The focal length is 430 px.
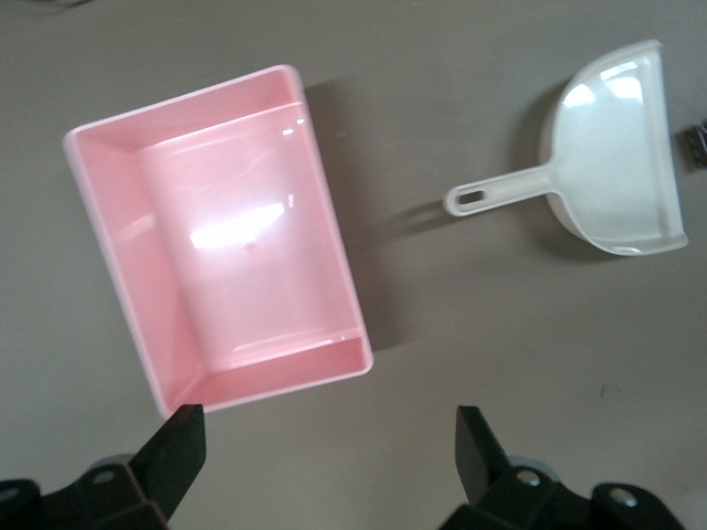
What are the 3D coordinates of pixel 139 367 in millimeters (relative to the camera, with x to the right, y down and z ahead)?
(-289, 130, 566)

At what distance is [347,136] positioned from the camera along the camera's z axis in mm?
516

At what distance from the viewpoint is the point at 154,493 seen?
11.6cm

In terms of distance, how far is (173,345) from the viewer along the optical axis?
51.1 centimetres

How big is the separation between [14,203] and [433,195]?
20.84 inches

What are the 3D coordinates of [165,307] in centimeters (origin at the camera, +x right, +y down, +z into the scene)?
(-23.1, 4.6, 51.4)

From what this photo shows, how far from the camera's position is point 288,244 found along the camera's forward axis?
0.54 m

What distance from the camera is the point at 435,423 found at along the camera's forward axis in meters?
0.56

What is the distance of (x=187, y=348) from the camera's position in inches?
21.13

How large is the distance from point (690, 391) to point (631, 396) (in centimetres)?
7.5

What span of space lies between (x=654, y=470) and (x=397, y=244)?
0.46m

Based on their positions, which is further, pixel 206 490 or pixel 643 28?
pixel 206 490

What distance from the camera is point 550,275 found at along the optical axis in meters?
0.53

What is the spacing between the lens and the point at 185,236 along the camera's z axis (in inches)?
21.22

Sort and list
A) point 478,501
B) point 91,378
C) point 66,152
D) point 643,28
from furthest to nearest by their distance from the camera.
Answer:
point 91,378 > point 66,152 > point 643,28 > point 478,501

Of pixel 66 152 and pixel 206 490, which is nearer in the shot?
pixel 66 152

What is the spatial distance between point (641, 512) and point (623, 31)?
574 mm
